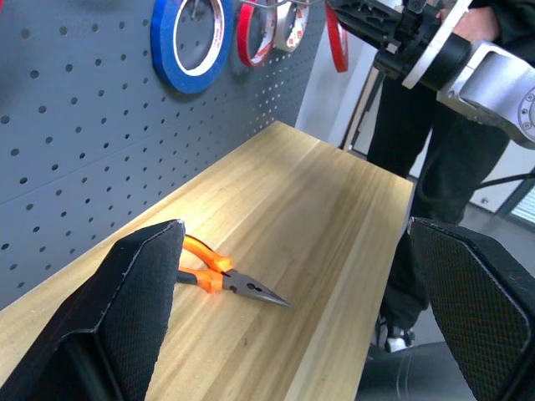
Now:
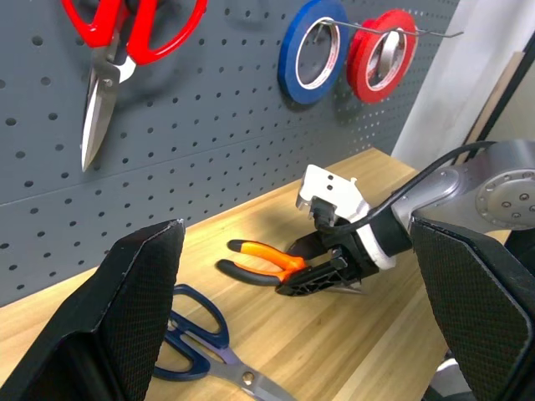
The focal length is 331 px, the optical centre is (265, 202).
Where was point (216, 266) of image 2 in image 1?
hidden
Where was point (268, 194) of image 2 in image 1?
[170, 196]
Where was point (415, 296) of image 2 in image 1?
[338, 283]
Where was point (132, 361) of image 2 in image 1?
on the gripper
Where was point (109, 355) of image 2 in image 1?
on the gripper
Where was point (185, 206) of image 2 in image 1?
[64, 238]
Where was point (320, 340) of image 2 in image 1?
[249, 363]
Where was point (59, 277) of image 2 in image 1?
out of view
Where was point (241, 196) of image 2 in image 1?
[136, 207]
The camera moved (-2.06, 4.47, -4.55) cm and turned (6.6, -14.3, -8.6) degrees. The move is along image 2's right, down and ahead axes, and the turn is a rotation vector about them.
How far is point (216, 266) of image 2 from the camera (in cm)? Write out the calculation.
Same point in image 1: hidden, so can't triangulate
Estimated depth ≈ 36.7 cm
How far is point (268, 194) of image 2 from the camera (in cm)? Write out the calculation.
Same point in image 1: (170, 196)
Lens distortion: small
With the camera's turn undone = (170, 196) rotated by (-6.6, 14.3, 8.6) degrees = (254, 226)
Shift in y = 226 - 194 = 32 px
Pixels from centre = 226 - 202 = 24 px
Depth = (focal length × move down - pixels from centre × move ahead) / shift = (331 × 4.47 - 24 × (-4.55)) / 32 = (1479.57 - (-109.2)) / 32 = 1588.77 / 32 = 49.6 cm
